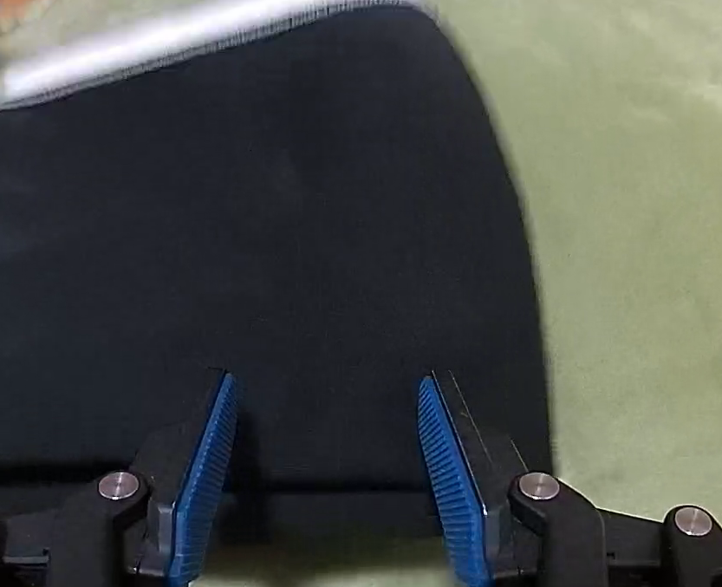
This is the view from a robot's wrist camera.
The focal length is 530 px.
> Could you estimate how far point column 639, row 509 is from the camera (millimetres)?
approximately 138 mm
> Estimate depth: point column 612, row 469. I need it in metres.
approximately 0.148 m
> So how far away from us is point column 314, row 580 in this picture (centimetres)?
approximately 14.7 cm
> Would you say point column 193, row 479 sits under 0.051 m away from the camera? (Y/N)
N
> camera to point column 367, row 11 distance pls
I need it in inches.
approximately 8.6 in
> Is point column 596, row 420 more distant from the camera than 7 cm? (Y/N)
Y
